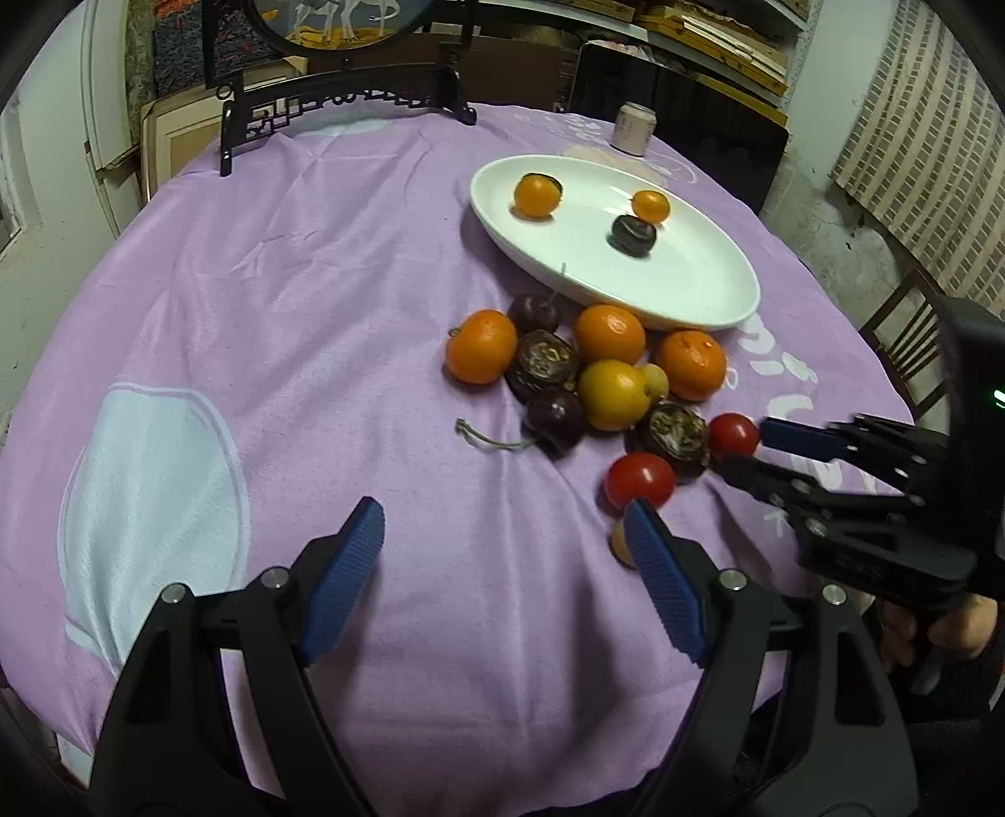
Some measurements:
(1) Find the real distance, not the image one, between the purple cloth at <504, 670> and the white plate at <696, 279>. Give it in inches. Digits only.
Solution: 12.7
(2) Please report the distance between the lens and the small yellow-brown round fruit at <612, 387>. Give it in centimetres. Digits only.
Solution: 17.2
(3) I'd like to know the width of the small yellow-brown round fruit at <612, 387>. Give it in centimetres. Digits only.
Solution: 3.1
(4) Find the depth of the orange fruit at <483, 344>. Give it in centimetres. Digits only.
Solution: 17.6
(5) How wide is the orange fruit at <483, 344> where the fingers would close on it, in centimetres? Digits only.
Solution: 3.8
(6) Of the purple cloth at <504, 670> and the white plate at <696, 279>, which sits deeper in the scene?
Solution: white plate
